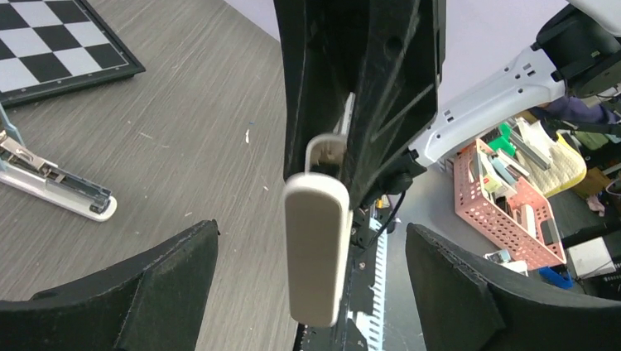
Along the camera's viewing axis, the pink basket at (504, 198) is ninety-two centimetres out.
Pixel (257, 143) appears at a camera distance of fifty-five centimetres.
Of pixel (282, 133) and pixel (148, 234), nearest the camera position is pixel (148, 234).
